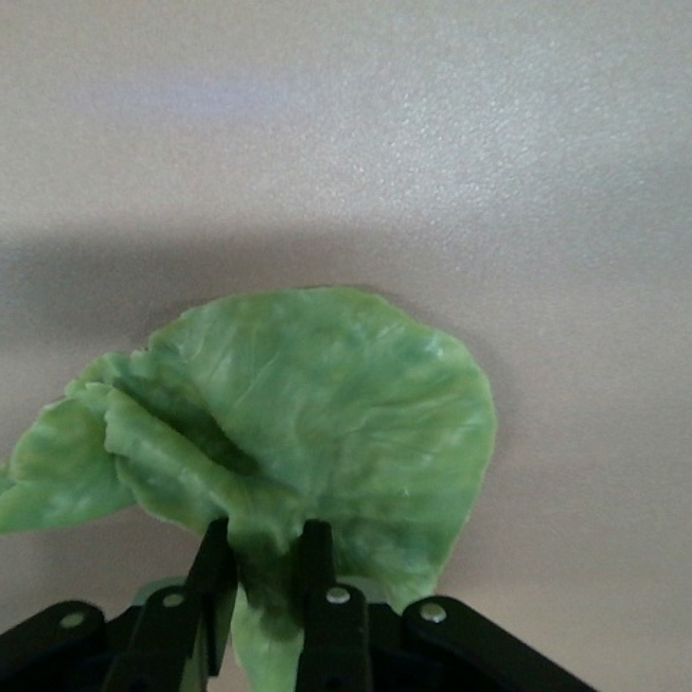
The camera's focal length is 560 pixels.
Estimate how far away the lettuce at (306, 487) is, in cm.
14.0
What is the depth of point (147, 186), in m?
0.136
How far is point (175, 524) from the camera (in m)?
0.154
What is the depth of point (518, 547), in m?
0.157
